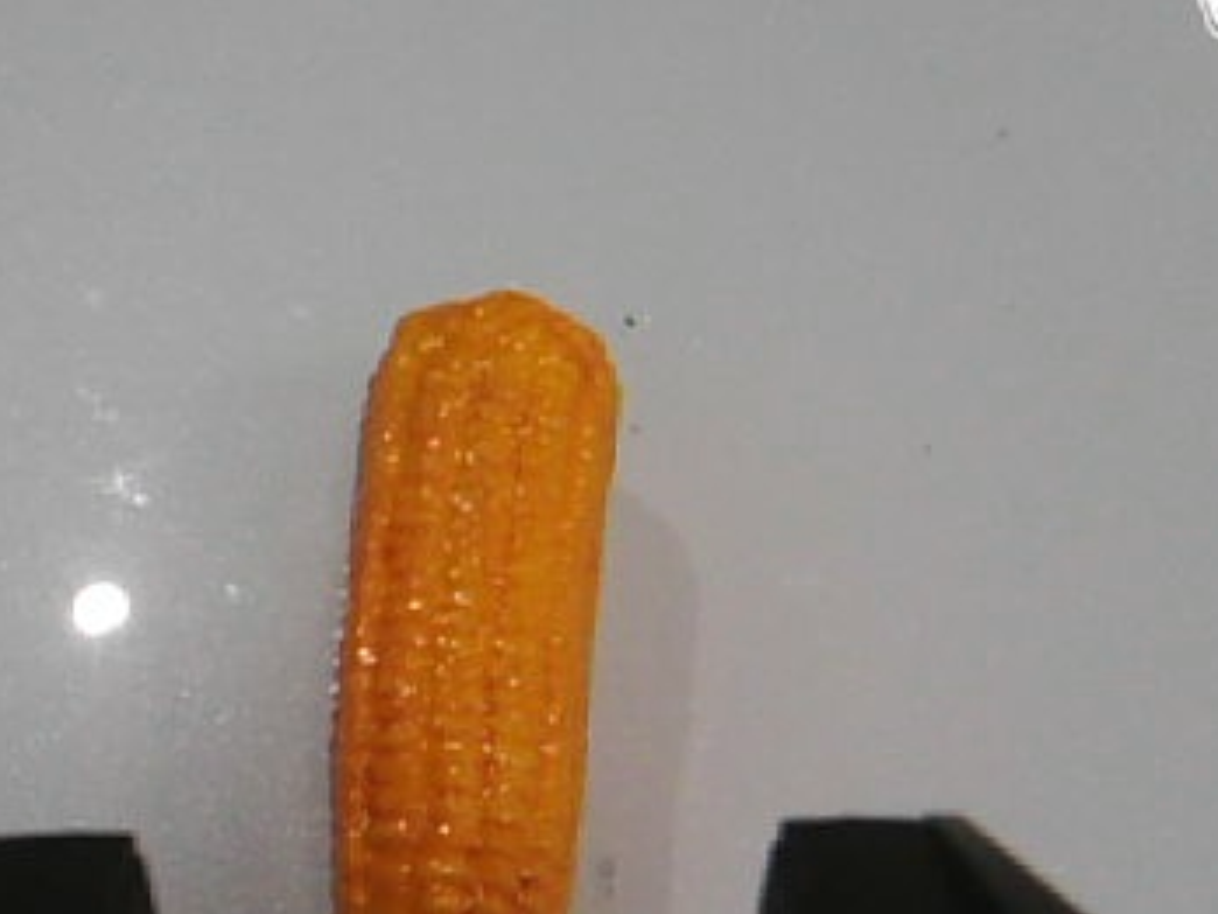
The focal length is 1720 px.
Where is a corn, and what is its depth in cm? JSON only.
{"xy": [484, 460], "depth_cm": 28.7}
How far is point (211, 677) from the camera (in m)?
0.319
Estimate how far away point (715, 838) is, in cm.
29.3
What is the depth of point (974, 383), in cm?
33.9
